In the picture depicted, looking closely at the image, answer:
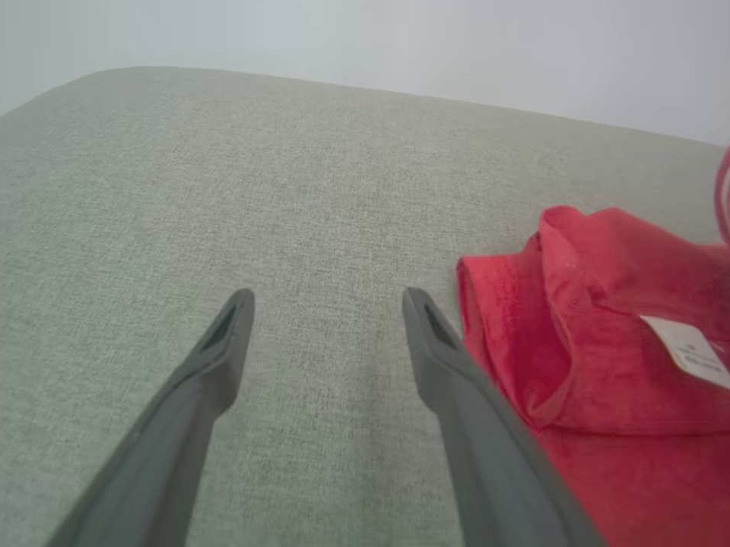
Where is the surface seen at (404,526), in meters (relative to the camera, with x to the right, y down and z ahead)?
(0.013, 0.085, 0.121)

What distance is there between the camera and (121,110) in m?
0.29

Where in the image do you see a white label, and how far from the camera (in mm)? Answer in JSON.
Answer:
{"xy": [690, 354], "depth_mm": 145}

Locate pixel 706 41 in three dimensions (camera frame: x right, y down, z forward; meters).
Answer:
(0.474, -0.324, 0.544)

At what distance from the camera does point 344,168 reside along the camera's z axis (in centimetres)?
24.9

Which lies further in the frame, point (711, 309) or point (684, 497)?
point (711, 309)

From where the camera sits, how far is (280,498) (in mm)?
121

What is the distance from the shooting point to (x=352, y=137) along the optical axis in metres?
0.29

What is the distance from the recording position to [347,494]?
12.4 cm

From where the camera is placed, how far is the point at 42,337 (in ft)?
0.46

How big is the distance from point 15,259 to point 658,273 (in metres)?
0.30

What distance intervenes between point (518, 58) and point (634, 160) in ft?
1.08

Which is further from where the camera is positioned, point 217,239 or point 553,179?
point 553,179

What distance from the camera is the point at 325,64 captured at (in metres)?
0.58

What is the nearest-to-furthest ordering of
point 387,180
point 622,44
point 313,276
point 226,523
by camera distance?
point 226,523 → point 313,276 → point 387,180 → point 622,44

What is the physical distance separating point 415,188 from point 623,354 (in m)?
0.14

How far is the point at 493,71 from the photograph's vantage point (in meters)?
0.58

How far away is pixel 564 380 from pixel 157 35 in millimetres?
701
